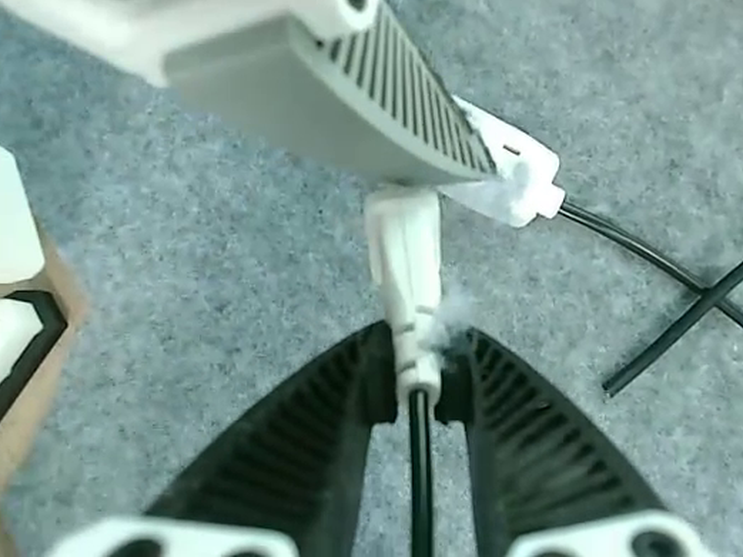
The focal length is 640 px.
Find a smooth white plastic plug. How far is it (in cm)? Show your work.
Location: (524, 193)
Edges: (478, 211), (519, 129)
Span in the image = sqrt((519 - 478)**2 + (211 - 129)**2) = 92 px
True span ~ 3.2 cm
Depth = focal length * true span / span in the image = 640 * 3.2 / 92 = 22.3 cm
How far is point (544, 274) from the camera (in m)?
0.233
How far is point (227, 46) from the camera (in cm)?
7.5
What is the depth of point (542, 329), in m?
0.228
